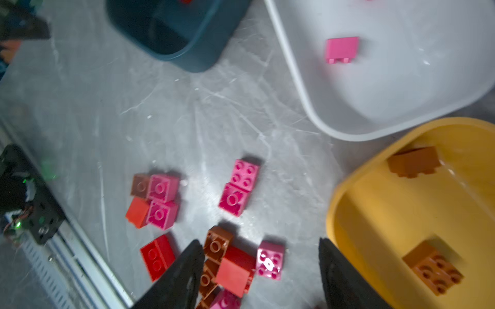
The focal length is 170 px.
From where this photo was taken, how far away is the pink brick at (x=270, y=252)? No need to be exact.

0.22 m.

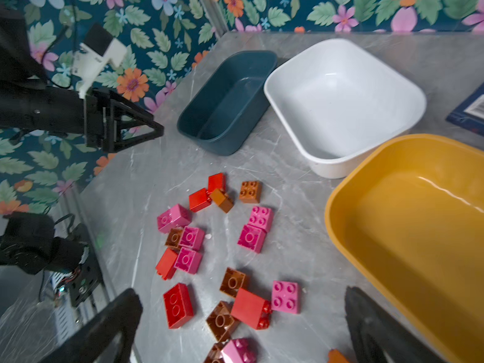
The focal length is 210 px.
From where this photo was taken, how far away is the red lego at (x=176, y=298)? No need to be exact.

0.32 m.

